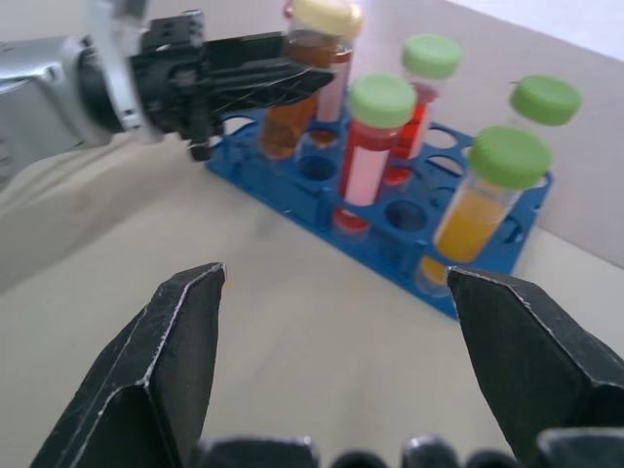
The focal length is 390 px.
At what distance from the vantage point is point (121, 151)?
32.2cm

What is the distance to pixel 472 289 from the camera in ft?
0.297

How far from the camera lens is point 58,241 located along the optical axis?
0.259 metres

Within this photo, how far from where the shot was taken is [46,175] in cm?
29.6

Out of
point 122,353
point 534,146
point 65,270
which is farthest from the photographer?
point 65,270

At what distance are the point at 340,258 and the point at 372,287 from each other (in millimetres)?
31

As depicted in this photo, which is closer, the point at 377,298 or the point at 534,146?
the point at 534,146

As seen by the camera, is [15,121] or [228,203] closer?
[15,121]

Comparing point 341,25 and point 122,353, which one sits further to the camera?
point 341,25

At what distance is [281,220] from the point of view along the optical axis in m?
0.293

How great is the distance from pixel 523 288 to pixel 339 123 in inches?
9.68

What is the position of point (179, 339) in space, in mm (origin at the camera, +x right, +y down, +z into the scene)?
(-22, 19, 67)

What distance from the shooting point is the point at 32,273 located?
0.792 ft

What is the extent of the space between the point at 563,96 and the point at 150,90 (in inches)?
8.84

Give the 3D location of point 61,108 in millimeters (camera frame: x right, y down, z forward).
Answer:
(-138, -70, 214)

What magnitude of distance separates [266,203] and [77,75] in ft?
0.470

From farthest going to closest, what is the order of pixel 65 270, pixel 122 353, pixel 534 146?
pixel 65 270 > pixel 534 146 > pixel 122 353

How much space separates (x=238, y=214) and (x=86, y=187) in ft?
0.391

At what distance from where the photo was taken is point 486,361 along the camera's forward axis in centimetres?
8.4

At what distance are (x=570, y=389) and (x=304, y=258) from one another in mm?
218

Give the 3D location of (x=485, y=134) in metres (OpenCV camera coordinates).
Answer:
(0.085, -0.048, 0.183)

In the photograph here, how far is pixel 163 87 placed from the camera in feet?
0.688

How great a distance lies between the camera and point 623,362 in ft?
0.200
